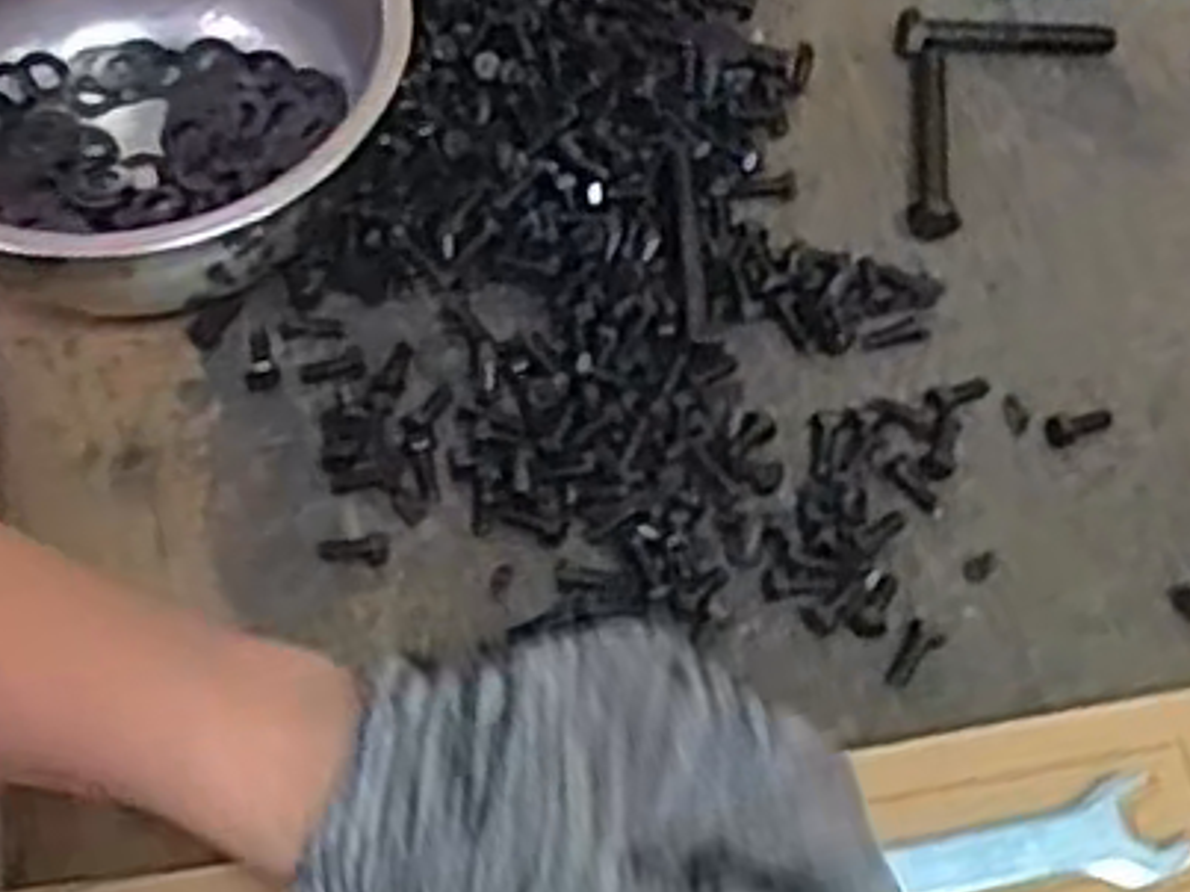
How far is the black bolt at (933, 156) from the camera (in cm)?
56.0
